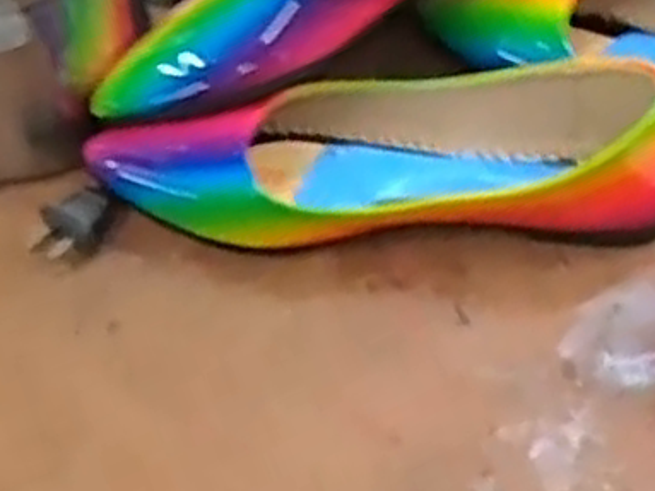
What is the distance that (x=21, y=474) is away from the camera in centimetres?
44.8

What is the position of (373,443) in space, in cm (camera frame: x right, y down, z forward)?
(1.7, 7.4, 44.6)

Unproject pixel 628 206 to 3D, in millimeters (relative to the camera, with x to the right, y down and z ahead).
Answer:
(125, -16, 493)

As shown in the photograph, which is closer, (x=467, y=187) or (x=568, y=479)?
(x=568, y=479)

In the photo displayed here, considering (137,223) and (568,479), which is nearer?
(568,479)

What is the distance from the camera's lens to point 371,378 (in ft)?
1.521

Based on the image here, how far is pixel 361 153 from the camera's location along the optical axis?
0.538 metres

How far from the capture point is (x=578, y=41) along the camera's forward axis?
58.6 cm

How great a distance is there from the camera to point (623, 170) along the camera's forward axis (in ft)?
1.598

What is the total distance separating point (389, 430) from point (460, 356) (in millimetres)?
44

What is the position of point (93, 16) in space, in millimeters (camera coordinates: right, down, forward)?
(-102, -100, 517)

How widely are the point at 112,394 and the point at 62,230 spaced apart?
8.2 cm

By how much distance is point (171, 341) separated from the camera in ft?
1.581

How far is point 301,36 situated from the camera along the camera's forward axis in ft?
1.740

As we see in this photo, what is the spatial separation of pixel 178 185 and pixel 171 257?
3.1 centimetres

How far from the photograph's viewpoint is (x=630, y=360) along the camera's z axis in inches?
18.36

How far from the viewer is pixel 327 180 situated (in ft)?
1.726

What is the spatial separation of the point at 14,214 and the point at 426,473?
22.1 cm

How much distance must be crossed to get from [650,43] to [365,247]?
181 mm

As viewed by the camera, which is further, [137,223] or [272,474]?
[137,223]

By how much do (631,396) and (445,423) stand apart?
73mm
